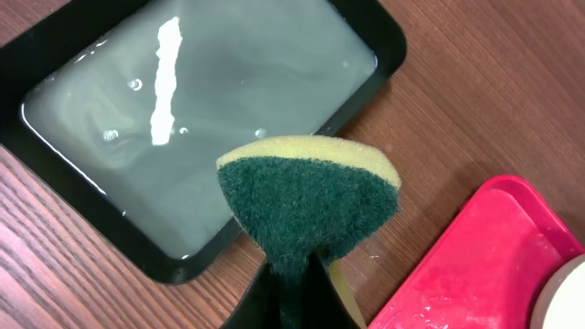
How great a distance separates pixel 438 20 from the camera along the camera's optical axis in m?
0.307

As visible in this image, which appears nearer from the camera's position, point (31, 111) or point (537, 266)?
point (31, 111)

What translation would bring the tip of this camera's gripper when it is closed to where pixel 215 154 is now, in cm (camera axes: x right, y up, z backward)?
(-6.2, 4.2, -14.6)

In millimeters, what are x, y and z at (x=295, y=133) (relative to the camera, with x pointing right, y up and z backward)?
(2, 27, -257)

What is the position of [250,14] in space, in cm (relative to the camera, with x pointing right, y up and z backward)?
(-3.7, 13.2, -25.7)

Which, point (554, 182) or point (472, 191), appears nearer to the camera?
point (472, 191)

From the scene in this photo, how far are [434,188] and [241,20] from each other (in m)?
0.238

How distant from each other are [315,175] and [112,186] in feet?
0.659

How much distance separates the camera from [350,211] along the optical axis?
84mm

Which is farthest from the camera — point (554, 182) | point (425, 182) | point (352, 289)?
point (554, 182)

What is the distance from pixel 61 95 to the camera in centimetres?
21.9

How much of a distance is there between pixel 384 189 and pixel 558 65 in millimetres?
402

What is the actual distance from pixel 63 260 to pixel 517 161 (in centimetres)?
42.8

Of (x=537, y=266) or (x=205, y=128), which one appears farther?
(x=537, y=266)

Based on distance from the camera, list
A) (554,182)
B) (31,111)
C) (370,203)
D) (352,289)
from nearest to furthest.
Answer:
(370,203)
(31,111)
(352,289)
(554,182)

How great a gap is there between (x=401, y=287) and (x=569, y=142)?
0.267 meters

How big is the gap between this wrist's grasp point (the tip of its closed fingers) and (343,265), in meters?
0.182

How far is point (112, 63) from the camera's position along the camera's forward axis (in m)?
0.228

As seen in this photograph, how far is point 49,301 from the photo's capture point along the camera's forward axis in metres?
0.211

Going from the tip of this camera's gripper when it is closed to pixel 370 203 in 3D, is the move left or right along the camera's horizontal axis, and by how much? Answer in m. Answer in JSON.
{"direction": "right", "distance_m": 0.023}

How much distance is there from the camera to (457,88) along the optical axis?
30.5cm

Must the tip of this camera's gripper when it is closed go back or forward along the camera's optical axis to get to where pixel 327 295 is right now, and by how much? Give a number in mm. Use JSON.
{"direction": "back", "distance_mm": 29}

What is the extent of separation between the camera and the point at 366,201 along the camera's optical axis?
84 mm

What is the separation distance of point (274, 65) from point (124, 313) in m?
0.230

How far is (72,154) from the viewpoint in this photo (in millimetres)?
218

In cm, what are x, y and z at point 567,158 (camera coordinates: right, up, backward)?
(31.0, 0.8, -33.2)

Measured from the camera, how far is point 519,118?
321mm
